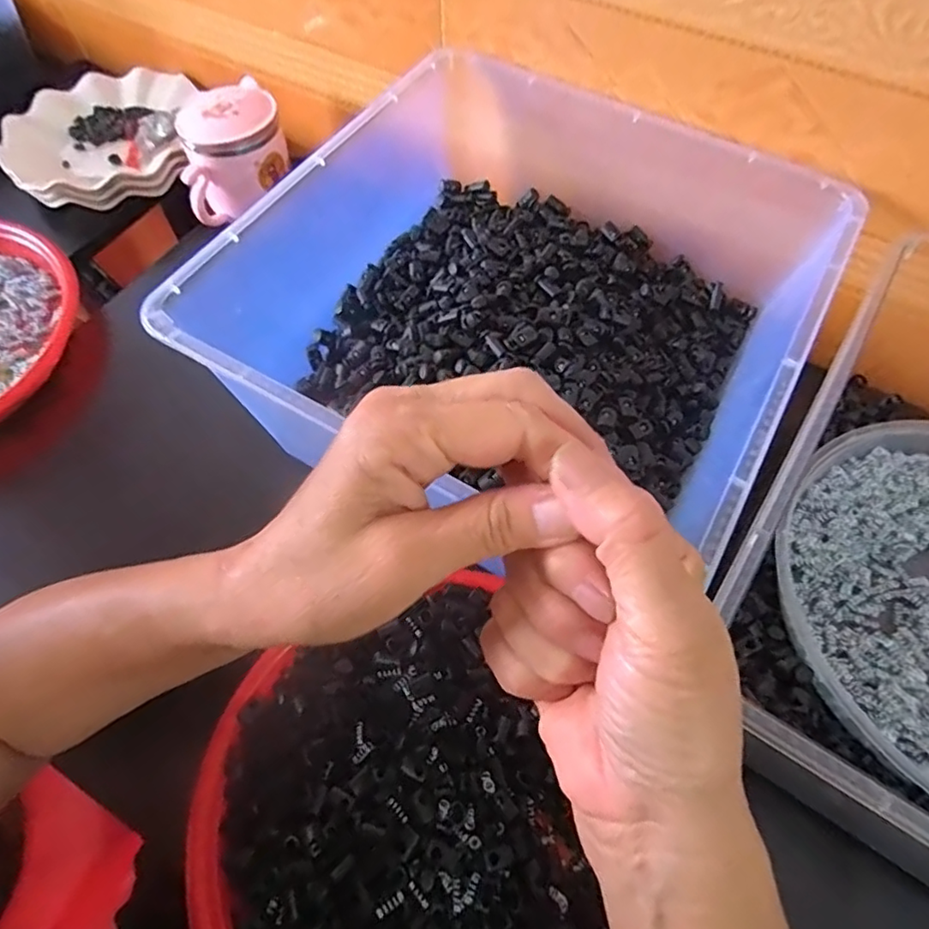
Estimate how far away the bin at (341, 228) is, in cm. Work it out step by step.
Edges: (149, 295), (746, 500)
Real span ≈ 39.0 cm
Span in the image = √((746 − 149)² + (500 − 295)²) = 631 px
Focal length ≈ 580 px
Distance from the camera = focal length × real span / span in the image = 580 × 39.0 / 631 = 35.8 cm
